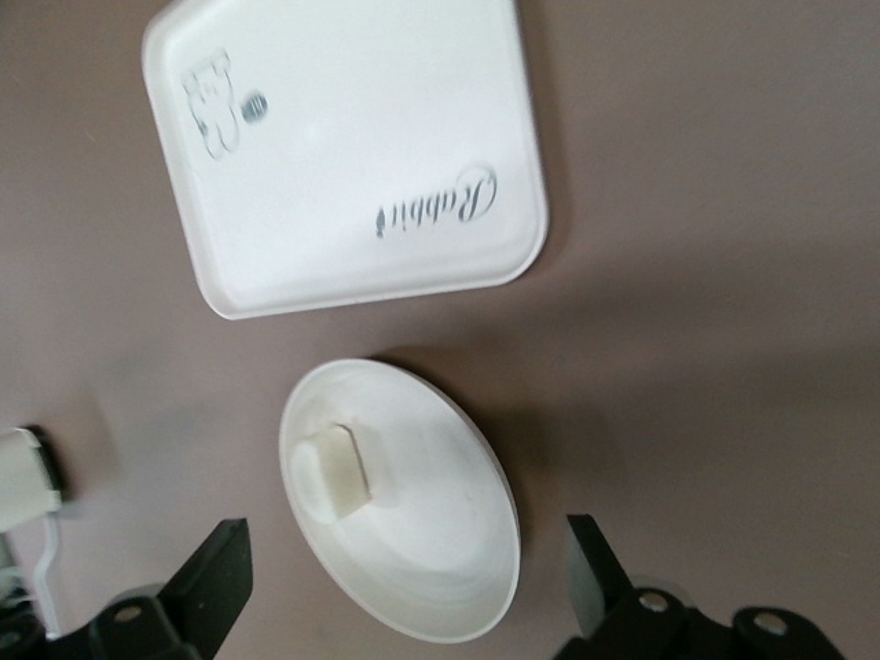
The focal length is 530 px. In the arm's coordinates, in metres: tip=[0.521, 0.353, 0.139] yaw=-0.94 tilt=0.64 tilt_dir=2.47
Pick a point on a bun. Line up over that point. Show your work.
Bun: pixel (330, 470)
Where the gripper would land: (582, 383)
Offset right in the image: about -0.157 m
Offset up in the image: about -0.085 m
Image right, in the arm's axes = (cos(yaw), sin(yaw)) = (cos(-0.94), sin(-0.94)) = (0.590, -0.808)
Image up, in the arm's axes = (-sin(yaw), cos(yaw)) = (0.808, 0.590)
Move = offset right * image right + offset up * image up = -0.157 * (0.590, -0.808) + (-0.085) * (0.808, 0.590) = (-0.161, 0.077) m
New position = tip + move = (0.521, 0.353) + (-0.161, 0.077) = (0.360, 0.430) m
Distance to move = sqrt((-0.161)^2 + 0.077^2) = 0.178 m
Lined up before moving (within 0.02 m)? 0.178 >= 0.02, so no
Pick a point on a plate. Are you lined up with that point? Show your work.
Plate: pixel (426, 536)
Where the gripper would land: (582, 383)
Offset right in the image: about -0.100 m
Offset up in the image: about -0.132 m
Image right, in the arm's axes = (cos(yaw), sin(yaw)) = (cos(-0.94), sin(-0.94)) = (0.590, -0.808)
Image up, in the arm's axes = (-sin(yaw), cos(yaw)) = (0.808, 0.590)
Move = offset right * image right + offset up * image up = -0.100 * (0.590, -0.808) + (-0.132) * (0.808, 0.590) = (-0.166, 0.003) m
New position = tip + move = (0.521, 0.353) + (-0.166, 0.003) = (0.355, 0.356) m
Distance to move = sqrt((-0.166)^2 + 0.003^2) = 0.166 m
Lined up (within 0.02 m)? 0.166 >= 0.02, so no
